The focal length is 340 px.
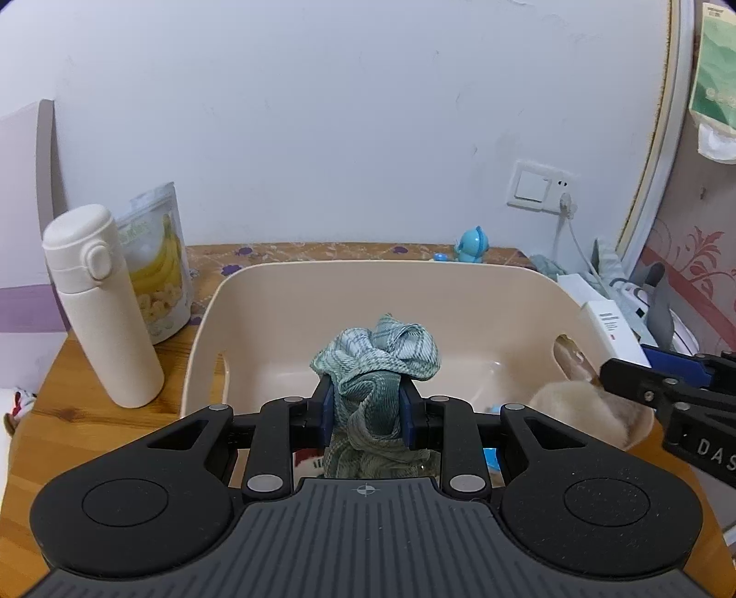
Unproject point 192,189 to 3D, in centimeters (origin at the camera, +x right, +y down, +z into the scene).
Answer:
(-26.3, -17.0, 45.6)

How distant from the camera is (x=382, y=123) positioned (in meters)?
0.457

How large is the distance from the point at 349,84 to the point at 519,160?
0.320 m

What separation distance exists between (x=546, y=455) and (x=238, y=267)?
0.469 meters

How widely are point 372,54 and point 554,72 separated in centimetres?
32.5

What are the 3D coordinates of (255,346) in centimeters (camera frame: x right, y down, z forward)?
(-9.7, 3.9, 29.0)

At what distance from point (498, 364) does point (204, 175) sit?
474mm

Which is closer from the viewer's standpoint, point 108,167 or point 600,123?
point 108,167

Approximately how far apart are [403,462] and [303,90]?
46.5cm

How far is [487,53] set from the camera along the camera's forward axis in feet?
1.329

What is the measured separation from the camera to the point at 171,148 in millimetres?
409

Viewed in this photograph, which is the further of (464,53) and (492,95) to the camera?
(492,95)

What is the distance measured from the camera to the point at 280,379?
1.021 ft

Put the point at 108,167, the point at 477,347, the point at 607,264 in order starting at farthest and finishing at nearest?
the point at 607,264 > the point at 108,167 > the point at 477,347

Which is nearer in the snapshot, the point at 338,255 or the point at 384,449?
the point at 384,449

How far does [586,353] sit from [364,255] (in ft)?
1.184

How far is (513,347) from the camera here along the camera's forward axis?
13.35 inches

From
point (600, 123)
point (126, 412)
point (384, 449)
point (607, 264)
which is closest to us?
point (384, 449)

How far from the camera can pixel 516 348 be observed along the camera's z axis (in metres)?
0.337

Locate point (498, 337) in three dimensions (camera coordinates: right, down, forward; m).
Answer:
(0.139, 0.038, 0.343)

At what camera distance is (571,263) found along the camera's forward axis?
698 mm

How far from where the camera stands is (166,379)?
296 mm

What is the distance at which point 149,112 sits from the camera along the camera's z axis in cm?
36.7
